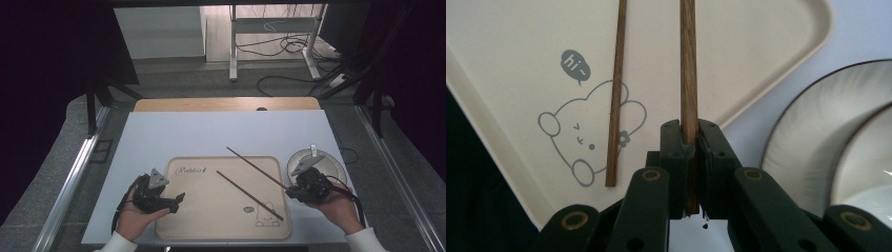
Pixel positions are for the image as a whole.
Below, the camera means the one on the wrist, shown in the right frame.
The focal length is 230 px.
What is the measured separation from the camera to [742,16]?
18.6 centimetres

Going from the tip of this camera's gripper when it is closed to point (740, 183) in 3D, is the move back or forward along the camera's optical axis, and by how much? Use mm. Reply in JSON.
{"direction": "back", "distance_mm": 46}

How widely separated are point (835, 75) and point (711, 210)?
0.435 ft

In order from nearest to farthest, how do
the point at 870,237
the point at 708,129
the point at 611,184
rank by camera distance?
the point at 870,237
the point at 708,129
the point at 611,184

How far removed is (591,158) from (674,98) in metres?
0.077

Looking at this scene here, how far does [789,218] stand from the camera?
0.175 feet

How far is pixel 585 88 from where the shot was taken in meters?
0.181

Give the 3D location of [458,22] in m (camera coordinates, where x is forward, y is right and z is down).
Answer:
(0.198, -0.183, -0.090)

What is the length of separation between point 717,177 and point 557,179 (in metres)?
0.138

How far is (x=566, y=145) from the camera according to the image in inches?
6.83

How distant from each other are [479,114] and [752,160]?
0.693 ft

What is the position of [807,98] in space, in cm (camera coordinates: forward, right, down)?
(14.9, 9.1, -1.8)

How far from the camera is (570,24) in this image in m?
0.193

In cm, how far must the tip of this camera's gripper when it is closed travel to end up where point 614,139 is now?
7.7

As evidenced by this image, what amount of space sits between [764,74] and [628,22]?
0.118 m

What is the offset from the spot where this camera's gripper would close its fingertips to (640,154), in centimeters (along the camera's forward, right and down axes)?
(5.8, -3.0, 1.5)

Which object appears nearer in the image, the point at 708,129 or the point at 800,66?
the point at 708,129

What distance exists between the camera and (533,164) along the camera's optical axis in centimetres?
17.2

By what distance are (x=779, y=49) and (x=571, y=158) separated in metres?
0.182

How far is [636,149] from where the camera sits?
0.171 m

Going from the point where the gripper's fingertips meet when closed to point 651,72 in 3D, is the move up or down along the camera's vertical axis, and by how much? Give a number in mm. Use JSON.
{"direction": "up", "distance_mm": 48}

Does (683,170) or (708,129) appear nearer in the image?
(683,170)

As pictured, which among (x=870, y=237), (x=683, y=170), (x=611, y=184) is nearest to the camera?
(x=870, y=237)

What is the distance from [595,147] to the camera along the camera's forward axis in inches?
6.78

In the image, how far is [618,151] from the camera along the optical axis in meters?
0.171

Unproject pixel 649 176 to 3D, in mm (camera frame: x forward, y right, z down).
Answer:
(73, -6, 16)
